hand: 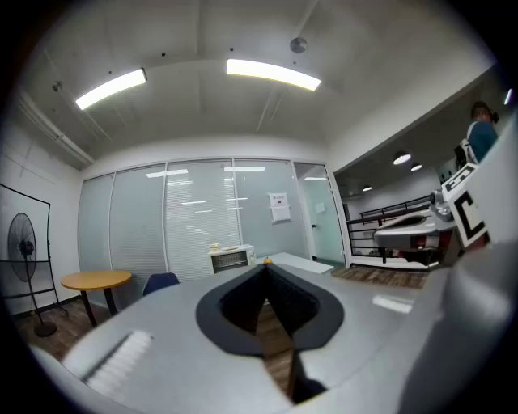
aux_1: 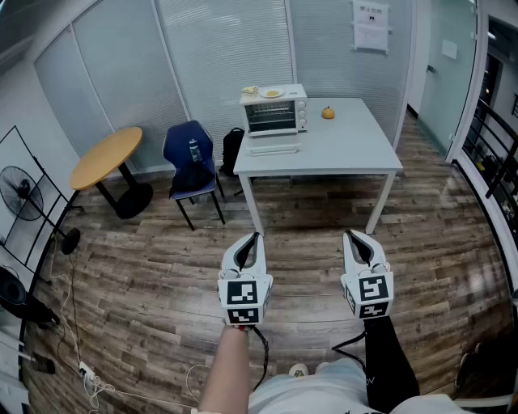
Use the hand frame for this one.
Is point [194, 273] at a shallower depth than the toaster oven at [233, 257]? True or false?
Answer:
false
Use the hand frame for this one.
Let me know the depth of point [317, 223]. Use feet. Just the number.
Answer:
9.0
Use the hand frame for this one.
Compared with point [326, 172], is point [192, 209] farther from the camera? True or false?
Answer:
false
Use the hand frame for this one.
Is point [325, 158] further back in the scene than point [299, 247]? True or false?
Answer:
true
